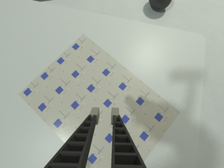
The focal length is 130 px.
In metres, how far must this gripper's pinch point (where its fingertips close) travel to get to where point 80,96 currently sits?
0.133

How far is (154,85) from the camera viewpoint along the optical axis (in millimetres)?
290

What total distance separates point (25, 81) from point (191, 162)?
39.7cm

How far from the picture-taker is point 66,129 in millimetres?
267

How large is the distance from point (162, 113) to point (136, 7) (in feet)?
0.932

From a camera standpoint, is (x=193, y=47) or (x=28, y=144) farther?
(x=193, y=47)

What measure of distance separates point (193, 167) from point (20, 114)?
37.3 cm

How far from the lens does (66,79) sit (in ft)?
0.966

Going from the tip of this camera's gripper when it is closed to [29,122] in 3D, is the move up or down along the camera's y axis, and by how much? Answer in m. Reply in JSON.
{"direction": "down", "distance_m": 0.044}

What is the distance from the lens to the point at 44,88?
0.290 meters

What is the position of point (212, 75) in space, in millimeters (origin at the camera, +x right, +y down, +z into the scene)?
(235, -19, 295)

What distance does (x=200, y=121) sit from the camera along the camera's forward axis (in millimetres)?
270

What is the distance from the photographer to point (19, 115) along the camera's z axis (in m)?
0.275

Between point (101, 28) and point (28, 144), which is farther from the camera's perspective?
point (101, 28)

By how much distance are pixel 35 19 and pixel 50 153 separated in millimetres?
335

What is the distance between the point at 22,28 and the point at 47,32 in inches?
2.74

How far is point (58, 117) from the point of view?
273 mm

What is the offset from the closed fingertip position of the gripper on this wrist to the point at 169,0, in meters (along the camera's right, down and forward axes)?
(0.144, -0.236, 0.132)

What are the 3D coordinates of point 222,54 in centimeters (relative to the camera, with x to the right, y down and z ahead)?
(27.0, -7.0, 30.7)

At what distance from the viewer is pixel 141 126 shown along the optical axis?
26.7cm

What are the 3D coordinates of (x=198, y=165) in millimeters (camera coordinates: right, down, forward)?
(170, 161, 250)

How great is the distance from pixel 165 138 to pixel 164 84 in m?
0.115

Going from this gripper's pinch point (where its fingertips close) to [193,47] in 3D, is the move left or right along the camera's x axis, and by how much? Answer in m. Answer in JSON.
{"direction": "right", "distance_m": 0.210}

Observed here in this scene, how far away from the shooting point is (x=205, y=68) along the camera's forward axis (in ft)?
0.982

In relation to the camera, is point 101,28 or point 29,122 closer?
point 29,122
